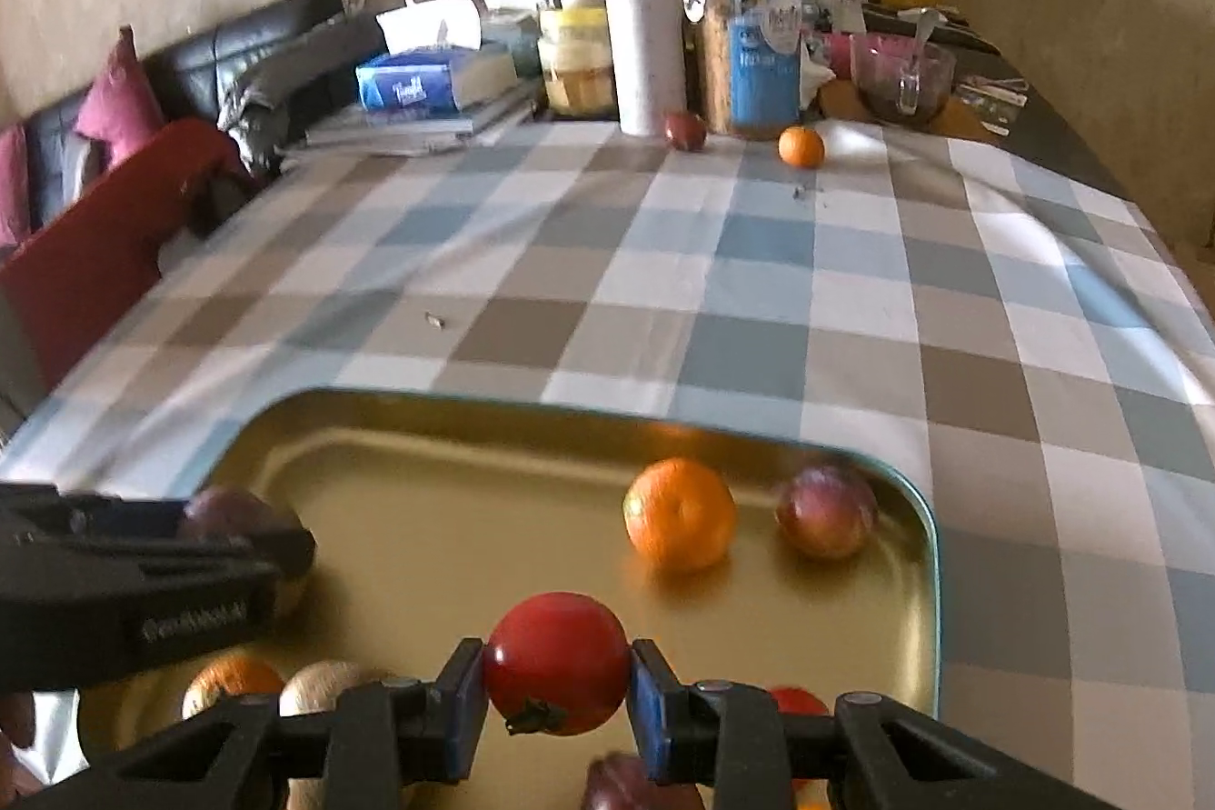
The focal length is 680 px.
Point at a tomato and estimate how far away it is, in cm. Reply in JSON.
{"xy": [556, 662], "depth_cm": 12.9}
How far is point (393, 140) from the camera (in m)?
0.633
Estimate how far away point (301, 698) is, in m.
0.187
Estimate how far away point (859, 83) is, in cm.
49.3
